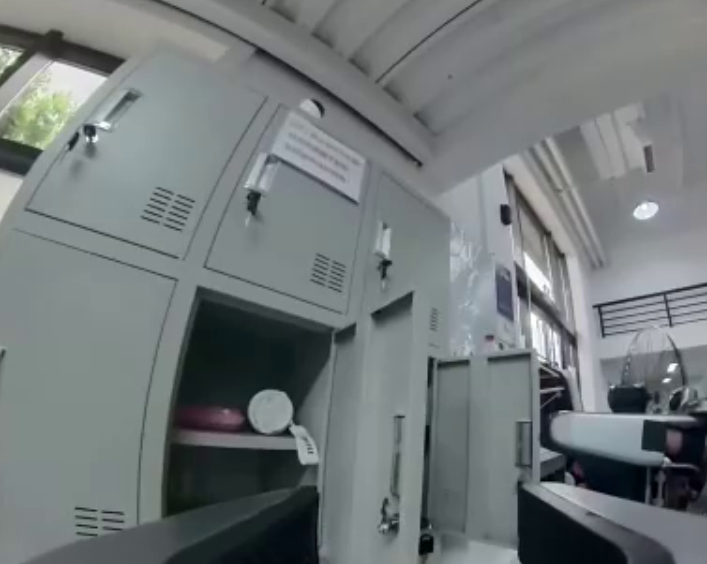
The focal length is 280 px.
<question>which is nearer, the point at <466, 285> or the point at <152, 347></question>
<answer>point at <152, 347></answer>
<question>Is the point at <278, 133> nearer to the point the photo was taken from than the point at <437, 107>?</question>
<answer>yes</answer>
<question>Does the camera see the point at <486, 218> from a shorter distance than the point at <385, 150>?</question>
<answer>no</answer>
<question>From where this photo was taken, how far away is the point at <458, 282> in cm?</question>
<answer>91.3</answer>
